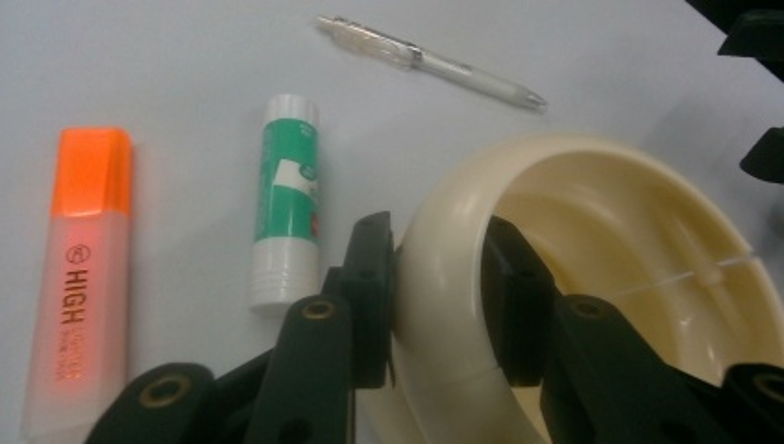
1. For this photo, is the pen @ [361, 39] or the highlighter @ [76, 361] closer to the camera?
the highlighter
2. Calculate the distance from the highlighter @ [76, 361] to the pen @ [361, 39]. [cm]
20.1 cm
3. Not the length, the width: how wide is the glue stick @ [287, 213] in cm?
2.3 cm
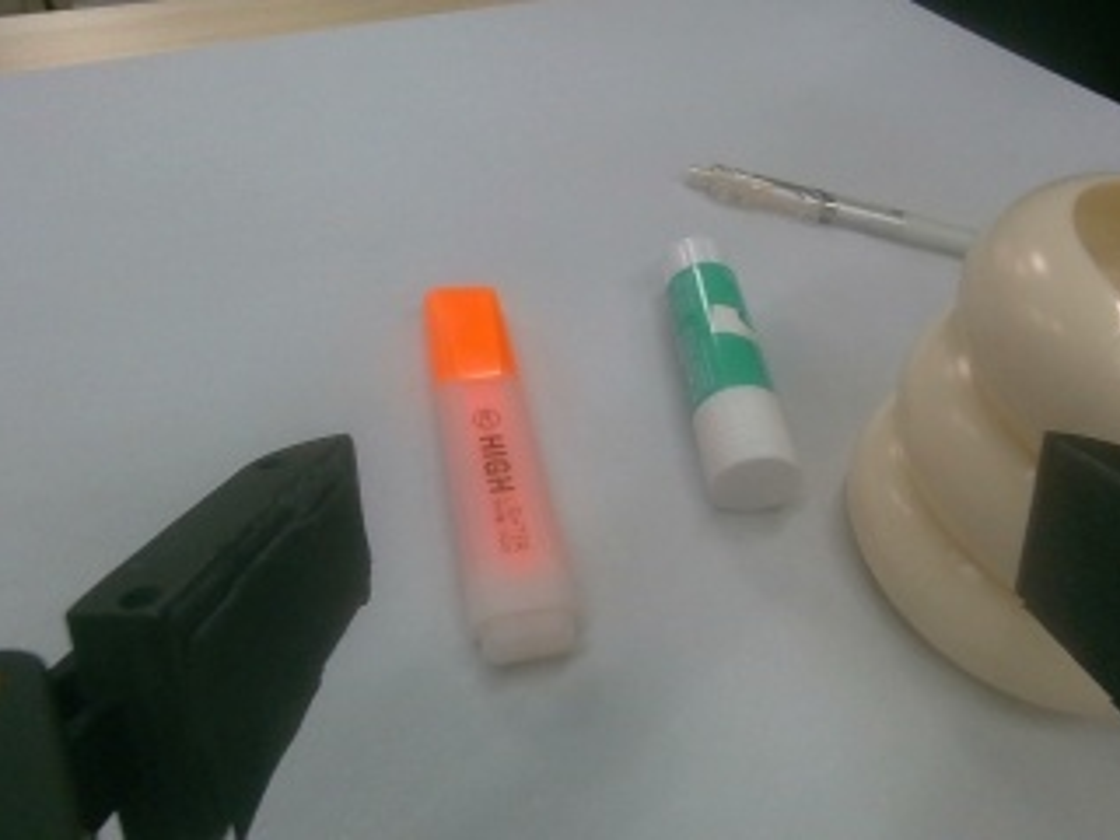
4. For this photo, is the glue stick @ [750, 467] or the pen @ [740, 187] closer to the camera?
the glue stick
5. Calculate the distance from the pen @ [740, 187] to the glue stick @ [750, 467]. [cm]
16.2 cm
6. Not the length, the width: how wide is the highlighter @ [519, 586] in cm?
2.3 cm
